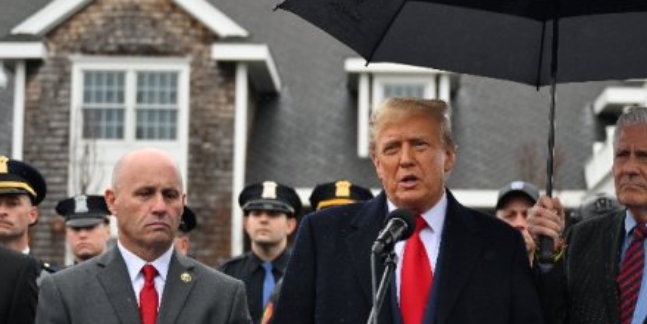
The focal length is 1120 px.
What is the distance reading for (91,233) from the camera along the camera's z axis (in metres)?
8.42

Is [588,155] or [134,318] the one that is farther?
[588,155]

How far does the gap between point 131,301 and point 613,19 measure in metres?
2.45

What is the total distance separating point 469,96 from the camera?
22.2m

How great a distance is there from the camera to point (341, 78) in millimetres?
22389

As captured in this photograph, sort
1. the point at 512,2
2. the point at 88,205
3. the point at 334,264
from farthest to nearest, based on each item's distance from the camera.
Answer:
the point at 88,205
the point at 512,2
the point at 334,264

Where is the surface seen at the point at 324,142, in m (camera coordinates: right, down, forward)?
(0.01, -0.37, 20.94)

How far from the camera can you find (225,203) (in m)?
19.6

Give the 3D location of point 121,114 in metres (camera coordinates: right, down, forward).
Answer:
(-3.65, -0.86, 20.34)

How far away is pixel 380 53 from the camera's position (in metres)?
4.98

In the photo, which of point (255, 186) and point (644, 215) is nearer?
point (644, 215)

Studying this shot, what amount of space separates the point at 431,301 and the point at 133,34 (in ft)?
55.7

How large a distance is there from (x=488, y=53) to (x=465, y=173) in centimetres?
1546

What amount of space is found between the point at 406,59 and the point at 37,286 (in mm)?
1986

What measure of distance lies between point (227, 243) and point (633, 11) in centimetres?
1488

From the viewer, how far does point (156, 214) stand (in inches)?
184

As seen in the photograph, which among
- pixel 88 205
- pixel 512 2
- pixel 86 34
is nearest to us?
pixel 512 2

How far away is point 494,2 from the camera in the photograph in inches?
197

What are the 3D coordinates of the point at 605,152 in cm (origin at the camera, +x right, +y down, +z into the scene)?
(467, -16, 1840)

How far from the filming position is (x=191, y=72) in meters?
20.2

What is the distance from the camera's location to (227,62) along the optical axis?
20.2m

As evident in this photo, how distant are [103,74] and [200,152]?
7.75 feet
